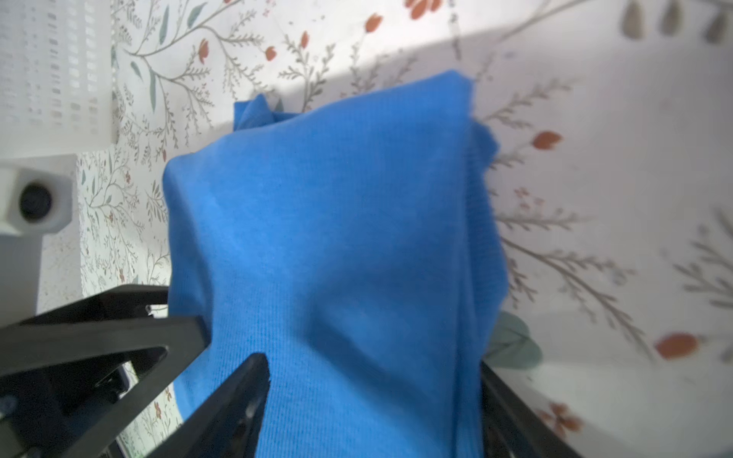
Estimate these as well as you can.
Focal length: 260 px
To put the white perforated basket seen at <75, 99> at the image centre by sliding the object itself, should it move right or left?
Right

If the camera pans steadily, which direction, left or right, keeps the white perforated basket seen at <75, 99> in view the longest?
Left

